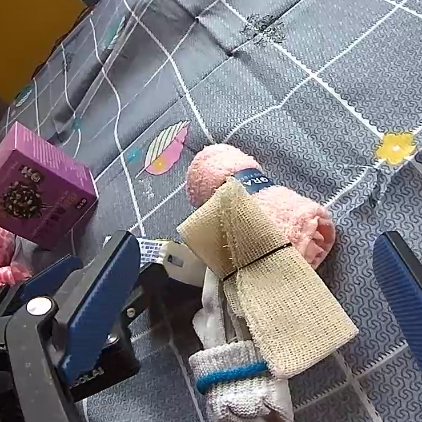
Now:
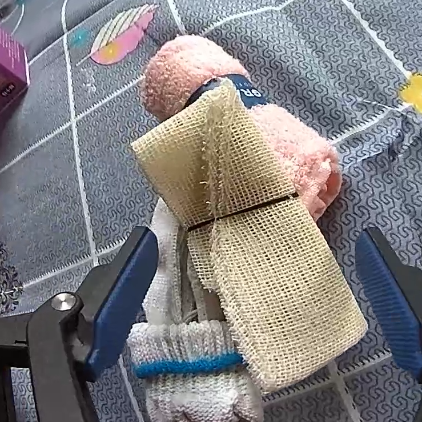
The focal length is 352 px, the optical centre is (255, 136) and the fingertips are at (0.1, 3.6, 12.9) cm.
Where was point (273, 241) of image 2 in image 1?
[276, 277]
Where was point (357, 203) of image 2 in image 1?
[349, 244]
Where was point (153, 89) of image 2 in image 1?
[193, 190]
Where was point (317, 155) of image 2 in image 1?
[306, 215]
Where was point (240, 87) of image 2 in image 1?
[251, 177]
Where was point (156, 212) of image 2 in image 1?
[206, 277]
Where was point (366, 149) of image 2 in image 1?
[353, 203]
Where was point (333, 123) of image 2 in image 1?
[327, 188]
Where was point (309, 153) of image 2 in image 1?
[299, 215]
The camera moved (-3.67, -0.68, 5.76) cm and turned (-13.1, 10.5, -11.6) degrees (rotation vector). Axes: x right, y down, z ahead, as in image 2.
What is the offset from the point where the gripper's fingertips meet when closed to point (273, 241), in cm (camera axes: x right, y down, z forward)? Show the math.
Same point in image 1: (276, 277)
Lens distortion: small
Without the rotation = (276, 277) rotated by (13.1, -10.5, 11.6) degrees = (193, 186)
Disparity in x = 193 - 273 = -80 px
Pixels from centre = 193 - 255 = -62 px
Depth = (focal length * move right - pixels from centre * move ahead) / disparity = (352 * (-3.67) - (-62) * 5.76) / (-80) = (-1291.84 - (-357.12)) / (-80) = -934.72 / (-80) = 11.7 cm
Right of the camera = (x - centre x) * depth / focal length = (273 - 255) * 11.7 / 352 = 0.6 cm
Down from the camera = (y - centre y) * depth / focal length = (241 - 136) * 11.7 / 352 = 3.5 cm
Offset = (right, down, depth) - fingertips = (0.6, 3.5, 11.7) - (0.1, 3.6, 12.9) = (0.5, -0.1, -1.2) cm
Between the fingers? yes
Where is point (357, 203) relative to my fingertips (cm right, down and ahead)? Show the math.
Same point in image 1: (349, 244)
Lens distortion: significant, but it mostly cancels in the depth
Without the rotation = (349, 244) rotated by (13.1, -10.5, 11.6) degrees = (266, 168)
Disparity in x = 266 - 357 = -91 px
Pixels from centre = 266 - 255 = 11 px
Depth = (focal length * move right - pixels from centre * move ahead) / disparity = (352 * (-3.67) - 11 * 5.76) / (-91) = (-1291.84 - 63.36) / (-91) = -1355.2 / (-91) = 14.9 cm
Right of the camera ~ 4.5 cm
Down from the camera ~ 2.9 cm
Offset = (right, down, depth) - fingertips = (4.5, 2.9, 14.9) - (0.1, 3.6, 12.9) = (4.4, -0.7, 2.0) cm
Between the fingers? no
